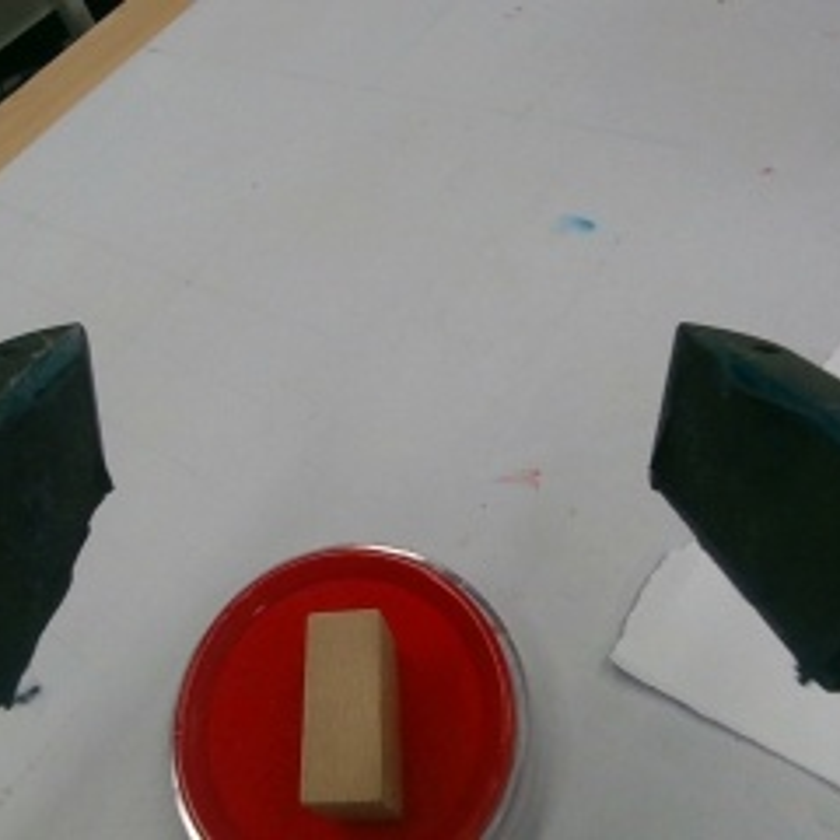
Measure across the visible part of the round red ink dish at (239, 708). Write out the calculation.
Actual size ~ 7.6 cm
Edges: (180, 693), (523, 693)
Size in pixels = 523 - 180 = 343 px
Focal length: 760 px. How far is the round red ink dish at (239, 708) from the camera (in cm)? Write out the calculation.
Depth = focal length * actual size / size in pixels = 760 * 7.6 / 343 = 16.8 cm
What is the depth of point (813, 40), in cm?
26.6
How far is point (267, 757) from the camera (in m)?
0.163
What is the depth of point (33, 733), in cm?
19.5
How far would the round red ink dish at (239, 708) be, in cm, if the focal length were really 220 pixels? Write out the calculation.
Depth = focal length * actual size / size in pixels = 220 * 7.6 / 343 = 4.9 cm
